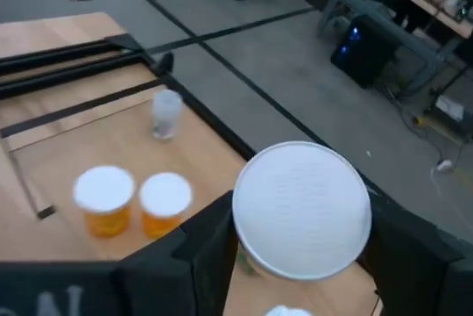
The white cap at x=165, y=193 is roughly 4.5 centimetres across.
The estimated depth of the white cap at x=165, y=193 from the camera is 26.3 centimetres.
